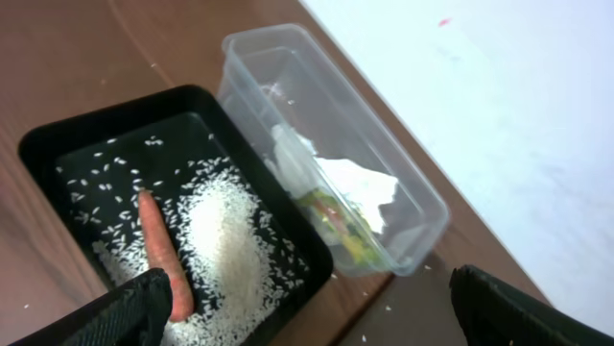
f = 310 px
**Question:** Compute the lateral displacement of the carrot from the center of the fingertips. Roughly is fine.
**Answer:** left by 130 millimeters

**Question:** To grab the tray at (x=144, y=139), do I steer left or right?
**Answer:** left

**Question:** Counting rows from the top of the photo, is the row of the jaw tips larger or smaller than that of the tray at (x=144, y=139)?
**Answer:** larger

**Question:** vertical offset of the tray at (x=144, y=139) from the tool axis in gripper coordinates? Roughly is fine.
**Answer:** down by 46 millimeters

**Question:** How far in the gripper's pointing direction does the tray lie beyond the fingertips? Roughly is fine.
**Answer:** 256 millimeters

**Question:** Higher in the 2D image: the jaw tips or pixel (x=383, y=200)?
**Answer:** pixel (x=383, y=200)

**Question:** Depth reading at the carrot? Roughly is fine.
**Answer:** 278 millimeters

